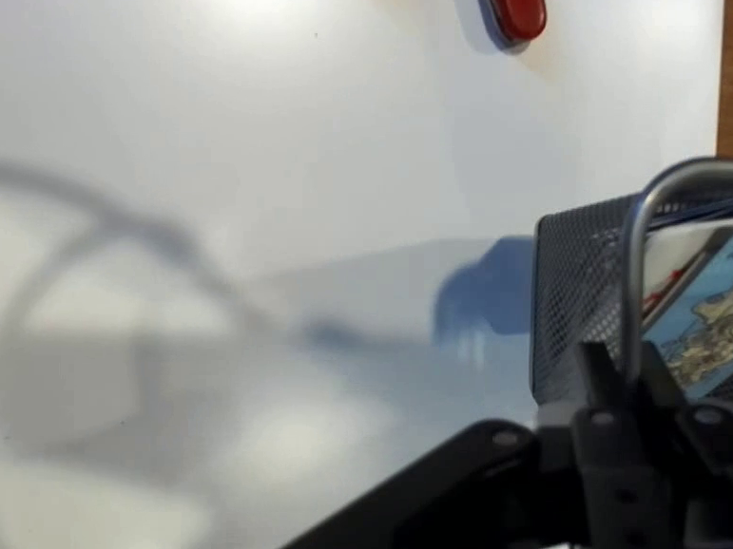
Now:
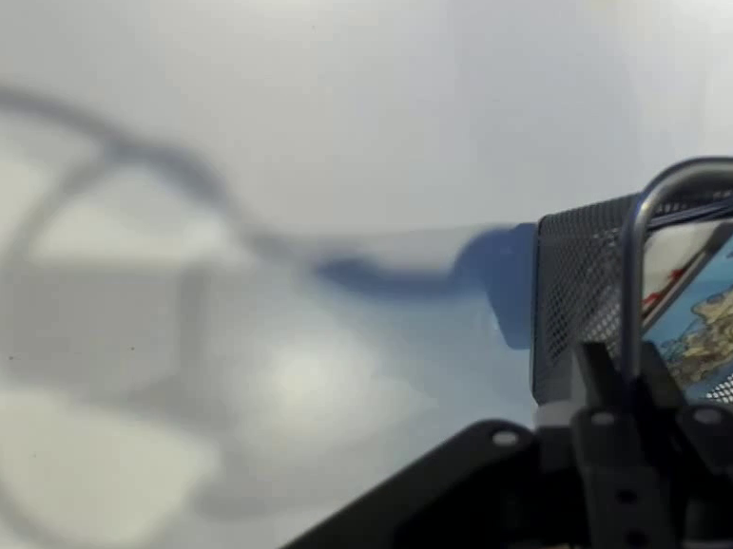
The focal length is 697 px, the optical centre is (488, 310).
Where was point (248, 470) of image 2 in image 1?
[238, 525]
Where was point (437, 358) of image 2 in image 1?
[419, 405]
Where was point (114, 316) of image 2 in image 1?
[106, 379]
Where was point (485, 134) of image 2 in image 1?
[454, 191]
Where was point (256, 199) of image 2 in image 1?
[240, 262]
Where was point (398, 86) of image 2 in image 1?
[371, 152]
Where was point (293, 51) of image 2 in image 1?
[271, 124]
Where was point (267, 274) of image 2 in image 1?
[252, 332]
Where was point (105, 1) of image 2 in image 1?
[96, 87]
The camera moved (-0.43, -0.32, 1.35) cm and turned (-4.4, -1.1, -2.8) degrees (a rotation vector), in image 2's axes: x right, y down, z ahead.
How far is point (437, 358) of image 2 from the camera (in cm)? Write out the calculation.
Same point in image 1: (419, 405)
Lens distortion: small
Without the rotation = (419, 405) rotated by (4.4, 1.1, 2.8) degrees = (430, 348)
Disparity in y = 348 − 358 = -10 px
Pixels from centre = 348 − 310 = 38 px
Depth = (focal length × move down − pixels from centre × move ahead) ÷ disparity = (697 × (-0.32) − 38 × 1.35) ÷ (-10) = (-223.04 − 51.3) ÷ (-10) = -274.34 ÷ (-10) = 27.4 cm
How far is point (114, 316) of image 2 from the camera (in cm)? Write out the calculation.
Same point in image 1: (106, 379)
Lens distortion: small
Without the rotation = (106, 379) rotated by (4.4, 1.1, 2.8) degrees = (123, 307)
Disparity in x = 123 − 114 = 9 px, too small to triangulate
Depth by eye ≈ 23.3 cm
